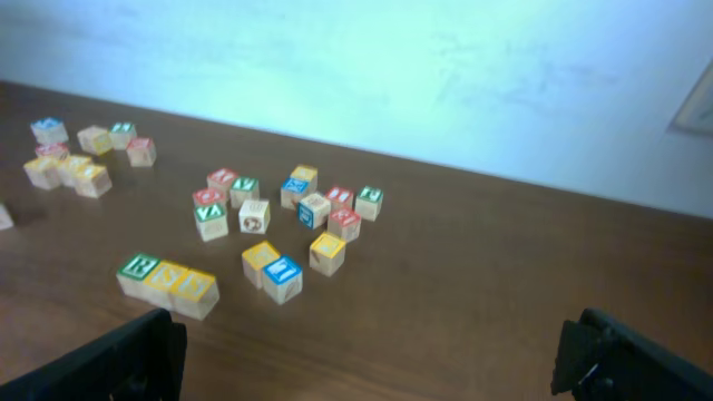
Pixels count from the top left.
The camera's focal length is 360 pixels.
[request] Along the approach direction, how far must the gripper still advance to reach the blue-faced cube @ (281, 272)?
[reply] Around 23.0 centimeters
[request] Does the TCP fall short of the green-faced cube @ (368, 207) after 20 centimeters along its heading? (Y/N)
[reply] Y
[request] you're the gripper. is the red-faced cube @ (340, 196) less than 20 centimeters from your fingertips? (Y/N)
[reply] N
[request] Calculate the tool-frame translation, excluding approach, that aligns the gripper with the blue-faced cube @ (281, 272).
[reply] 7.4 centimeters left, 14.8 centimeters down
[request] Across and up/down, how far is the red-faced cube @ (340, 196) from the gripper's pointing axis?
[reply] 2.0 centimeters left, 12.4 centimeters down
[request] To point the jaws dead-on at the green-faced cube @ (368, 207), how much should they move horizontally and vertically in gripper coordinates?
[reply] 1.7 centimeters right, 13.9 centimeters down
